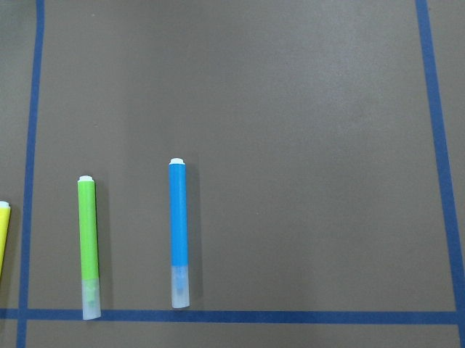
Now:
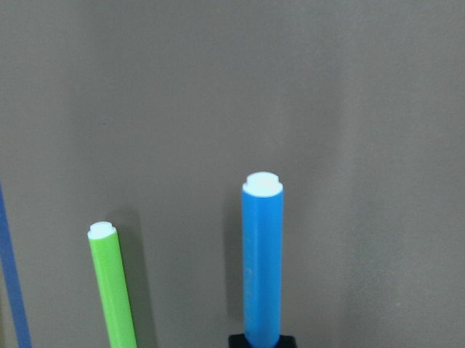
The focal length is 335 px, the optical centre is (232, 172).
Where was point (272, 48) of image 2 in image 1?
[180, 81]
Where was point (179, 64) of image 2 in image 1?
[136, 92]
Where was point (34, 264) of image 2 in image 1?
[42, 210]
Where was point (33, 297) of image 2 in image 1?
[36, 234]
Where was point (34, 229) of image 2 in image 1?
[47, 187]
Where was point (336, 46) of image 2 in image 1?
[209, 79]
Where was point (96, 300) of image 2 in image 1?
[75, 231]
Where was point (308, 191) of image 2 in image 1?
[200, 150]
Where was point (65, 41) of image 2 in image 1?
[82, 86]
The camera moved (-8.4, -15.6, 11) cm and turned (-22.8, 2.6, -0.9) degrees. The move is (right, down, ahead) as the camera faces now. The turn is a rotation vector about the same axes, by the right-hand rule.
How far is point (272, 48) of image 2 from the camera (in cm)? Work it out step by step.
Match in image 1: (180, 81)
Lens distortion: small
Without the rotation = (180, 81) rotated by (22.8, -2.6, 0.9) degrees = (153, -93)
Disparity in y = -93 − 48 = -141 px
Pixels from centre = -93 − 172 = -265 px
Depth = (focal length × move down − pixels from centre × move ahead) ÷ disparity = (335 × (-15.6) − (-265) × 11) ÷ (-141) = (-5226 − (-2915)) ÷ (-141) = -2311 ÷ (-141) = 16.4 cm
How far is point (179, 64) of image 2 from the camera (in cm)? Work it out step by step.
Match in image 1: (136, 92)
Lens distortion: small
Without the rotation = (136, 92) rotated by (22.8, -2.6, 0.9) degrees = (100, -79)
Disparity in y = -79 − 64 = -143 px
Pixels from centre = -79 − 172 = -251 px
Depth = (focal length × move down − pixels from centre × move ahead) ÷ disparity = (335 × (-15.6) − (-251) × 11) ÷ (-143) = (-5226 − (-2761)) ÷ (-143) = -2465 ÷ (-143) = 17.2 cm
